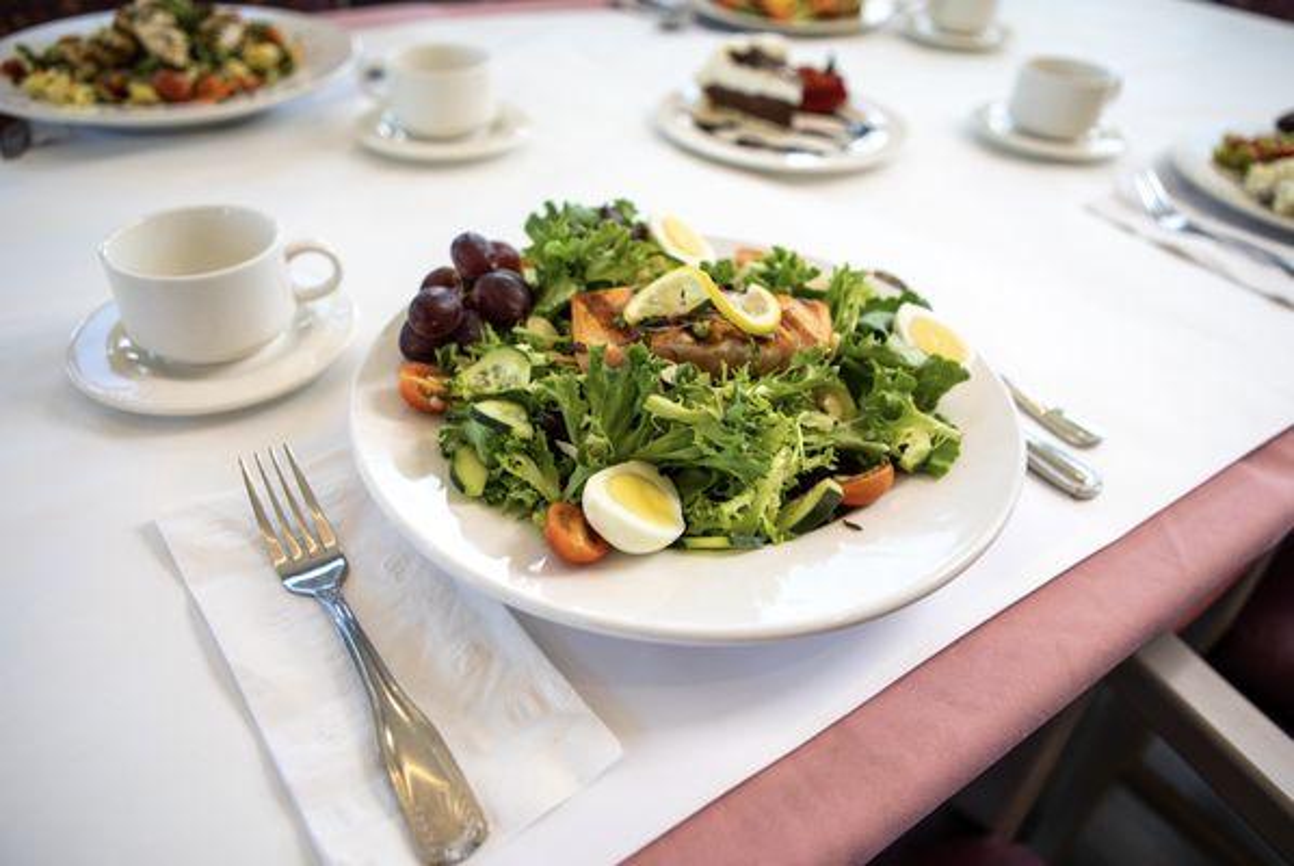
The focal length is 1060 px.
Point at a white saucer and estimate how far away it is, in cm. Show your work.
Position in the image: (204, 384)
Endpoints: (70, 377), (345, 347)
Span in pixels = sqrt((345 - 70)**2 + (377 - 347)**2) = 277 px
Real span ~ 13.9 cm
Depth = focal length * real span / span in pixels = 1060 * 13.9 / 277 = 53.2 cm
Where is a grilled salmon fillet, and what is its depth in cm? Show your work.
Position in the image: (700, 334)
Endpoints: (572, 327), (834, 340)
Span in pixels = sqrt((834 - 572)**2 + (340 - 327)**2) = 262 px
Real span ~ 12.5 cm
Depth = focal length * real span / span in pixels = 1060 * 12.5 / 262 = 50.6 cm
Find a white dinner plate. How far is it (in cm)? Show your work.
Position in the image: (695, 581)
Endpoints: (377, 503), (987, 542)
Span in pixels = sqrt((987 - 377)**2 + (542 - 503)**2) = 611 px
Real span ~ 23.7 cm
Depth = focal length * real span / span in pixels = 1060 * 23.7 / 611 = 41.1 cm
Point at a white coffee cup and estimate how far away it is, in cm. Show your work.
Position in the image: (208, 282)
Endpoints: (109, 282), (340, 280)
Span in pixels = sqrt((340 - 109)**2 + (282 - 280)**2) = 231 px
Real span ~ 11.4 cm
Depth = focal length * real span / span in pixels = 1060 * 11.4 / 231 = 52.3 cm
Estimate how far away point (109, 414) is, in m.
0.52
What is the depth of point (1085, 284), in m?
0.69
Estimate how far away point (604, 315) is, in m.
0.52
